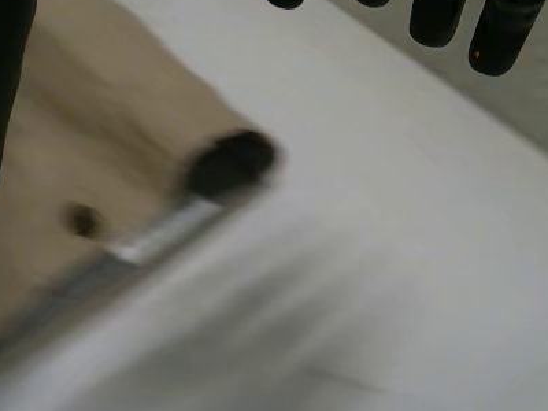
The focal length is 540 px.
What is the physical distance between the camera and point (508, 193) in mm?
531

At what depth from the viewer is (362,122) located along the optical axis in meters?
0.51

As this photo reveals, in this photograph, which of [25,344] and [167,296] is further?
[167,296]

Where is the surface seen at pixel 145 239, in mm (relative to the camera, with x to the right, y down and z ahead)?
(-70, 18, 295)

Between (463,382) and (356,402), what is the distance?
79mm

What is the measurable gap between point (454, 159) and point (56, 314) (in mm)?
413

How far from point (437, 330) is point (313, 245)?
9.3cm

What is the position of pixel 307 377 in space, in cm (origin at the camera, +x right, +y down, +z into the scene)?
(1.7, 8.6, 27.3)

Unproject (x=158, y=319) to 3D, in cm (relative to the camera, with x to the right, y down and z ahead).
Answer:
(-5.6, 5.5, 26.2)

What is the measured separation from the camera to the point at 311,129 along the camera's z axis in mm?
460

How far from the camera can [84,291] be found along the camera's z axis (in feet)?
0.84

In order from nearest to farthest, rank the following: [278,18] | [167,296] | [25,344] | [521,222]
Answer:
1. [25,344]
2. [167,296]
3. [521,222]
4. [278,18]

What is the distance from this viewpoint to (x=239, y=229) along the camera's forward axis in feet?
1.09

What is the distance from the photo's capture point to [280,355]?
10.86 inches

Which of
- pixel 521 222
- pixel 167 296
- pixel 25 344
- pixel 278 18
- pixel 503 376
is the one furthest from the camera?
pixel 278 18

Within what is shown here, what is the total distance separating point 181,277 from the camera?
0.940ft

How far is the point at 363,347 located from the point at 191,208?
12.8cm

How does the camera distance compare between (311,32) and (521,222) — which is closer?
(521,222)

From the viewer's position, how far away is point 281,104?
0.47m

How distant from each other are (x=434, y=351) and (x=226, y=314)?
131 millimetres

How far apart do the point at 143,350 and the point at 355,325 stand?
12.5 centimetres

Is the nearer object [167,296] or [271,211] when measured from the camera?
[167,296]

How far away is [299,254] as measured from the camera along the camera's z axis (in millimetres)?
337
